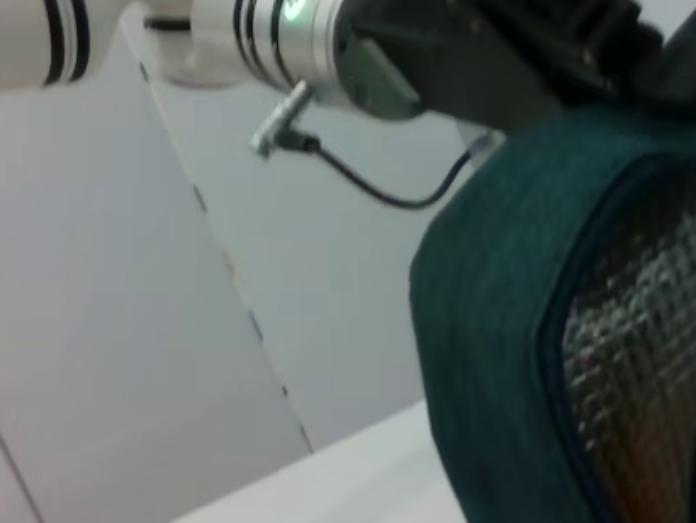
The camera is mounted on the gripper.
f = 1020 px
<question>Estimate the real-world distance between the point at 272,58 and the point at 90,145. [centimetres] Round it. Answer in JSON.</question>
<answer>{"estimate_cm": 78}</answer>
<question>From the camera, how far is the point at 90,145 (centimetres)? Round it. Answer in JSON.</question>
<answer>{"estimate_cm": 114}</answer>
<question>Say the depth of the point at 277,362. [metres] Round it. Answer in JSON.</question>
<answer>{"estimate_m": 1.18}</answer>
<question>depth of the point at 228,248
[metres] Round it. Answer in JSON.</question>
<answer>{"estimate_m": 1.16}</answer>
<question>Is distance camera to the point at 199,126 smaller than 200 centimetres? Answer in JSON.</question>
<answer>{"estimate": true}</answer>
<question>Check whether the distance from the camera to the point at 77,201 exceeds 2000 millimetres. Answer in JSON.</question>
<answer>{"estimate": false}</answer>
